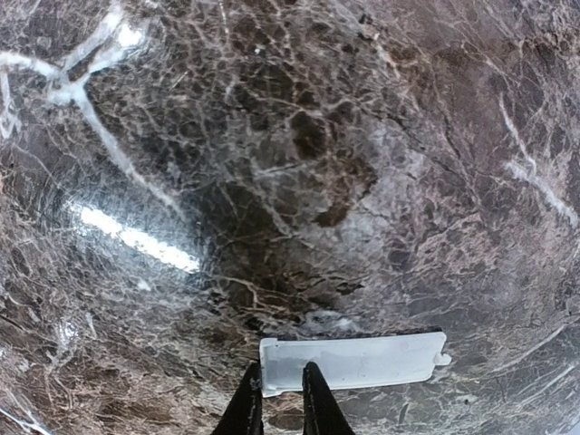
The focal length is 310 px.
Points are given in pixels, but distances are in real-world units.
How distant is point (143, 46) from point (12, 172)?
5.9 centimetres

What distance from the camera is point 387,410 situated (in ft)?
0.35

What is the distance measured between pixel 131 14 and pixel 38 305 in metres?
0.10

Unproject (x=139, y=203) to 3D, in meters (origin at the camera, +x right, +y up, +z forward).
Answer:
(-0.037, 0.004, 0.075)

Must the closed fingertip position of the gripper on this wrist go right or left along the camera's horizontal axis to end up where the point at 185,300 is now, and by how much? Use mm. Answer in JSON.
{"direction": "left", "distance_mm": 28}

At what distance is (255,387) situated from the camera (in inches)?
3.04

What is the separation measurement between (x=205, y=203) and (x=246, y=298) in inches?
1.16

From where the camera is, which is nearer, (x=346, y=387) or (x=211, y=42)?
(x=211, y=42)

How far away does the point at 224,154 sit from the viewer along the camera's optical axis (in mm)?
71

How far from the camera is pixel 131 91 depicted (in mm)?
65

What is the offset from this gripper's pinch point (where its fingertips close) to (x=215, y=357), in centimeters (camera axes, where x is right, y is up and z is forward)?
(-2.2, 0.6, 0.0)

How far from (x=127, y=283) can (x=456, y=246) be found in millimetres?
97

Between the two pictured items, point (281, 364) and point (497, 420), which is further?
point (497, 420)

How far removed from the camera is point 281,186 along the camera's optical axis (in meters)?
0.07

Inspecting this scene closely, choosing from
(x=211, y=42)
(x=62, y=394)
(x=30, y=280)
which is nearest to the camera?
(x=211, y=42)

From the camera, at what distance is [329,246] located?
0.08 metres

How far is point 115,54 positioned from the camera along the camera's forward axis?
0.200 feet

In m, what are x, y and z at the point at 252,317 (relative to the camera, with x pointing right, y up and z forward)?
(-0.009, -0.029, 0.087)

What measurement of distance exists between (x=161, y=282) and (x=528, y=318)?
0.13m

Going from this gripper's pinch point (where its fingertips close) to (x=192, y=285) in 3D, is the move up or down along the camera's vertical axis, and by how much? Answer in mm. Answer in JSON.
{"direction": "up", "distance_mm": 33}

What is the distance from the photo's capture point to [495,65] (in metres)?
0.06

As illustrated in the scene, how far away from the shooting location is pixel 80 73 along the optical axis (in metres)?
0.06

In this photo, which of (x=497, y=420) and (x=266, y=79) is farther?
(x=497, y=420)

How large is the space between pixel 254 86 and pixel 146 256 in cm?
5.3

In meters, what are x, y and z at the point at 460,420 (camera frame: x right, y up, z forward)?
(0.089, -0.100, 0.114)

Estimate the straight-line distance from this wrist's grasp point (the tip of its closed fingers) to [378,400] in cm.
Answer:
4.3

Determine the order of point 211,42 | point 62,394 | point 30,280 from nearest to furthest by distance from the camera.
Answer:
point 211,42, point 30,280, point 62,394
